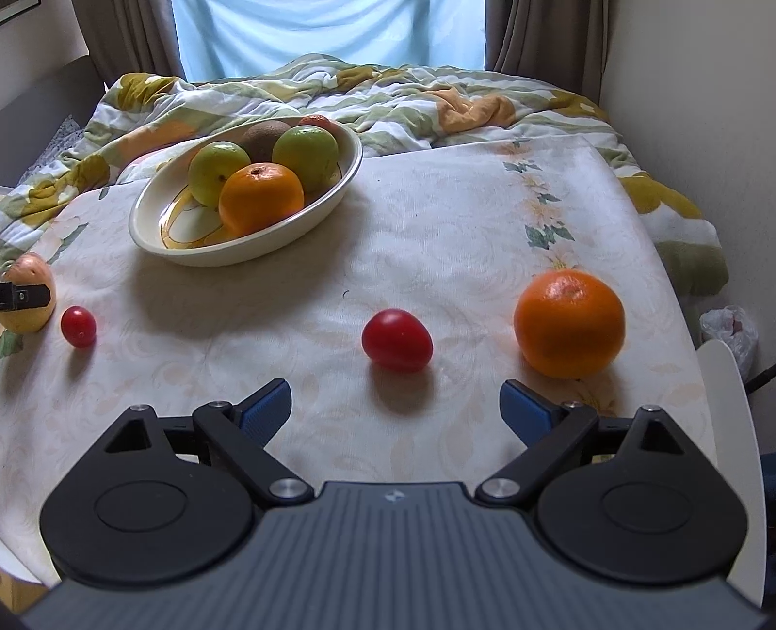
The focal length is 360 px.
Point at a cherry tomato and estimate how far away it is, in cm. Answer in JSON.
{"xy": [396, 340], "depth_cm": 16.5}
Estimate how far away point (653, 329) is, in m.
0.173
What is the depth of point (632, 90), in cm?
76.9
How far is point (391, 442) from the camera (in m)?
0.154
